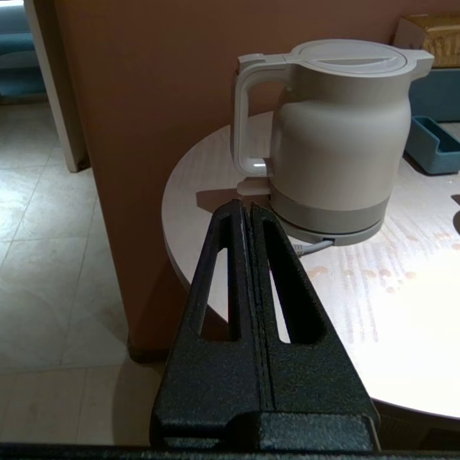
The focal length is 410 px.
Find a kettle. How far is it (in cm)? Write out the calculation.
Pixel: (341, 134)
Edge pixels: (231, 129), (401, 156)
Size in the image = sqrt((401 - 231)^2 + (156 - 129)^2) = 172 px
True size ≈ 17.6 cm
Depth = focal length * true size / size in the image = 410 * 17.6 / 172 = 42.0 cm
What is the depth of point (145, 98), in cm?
72.6
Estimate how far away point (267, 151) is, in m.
0.614
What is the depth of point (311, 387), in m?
0.074
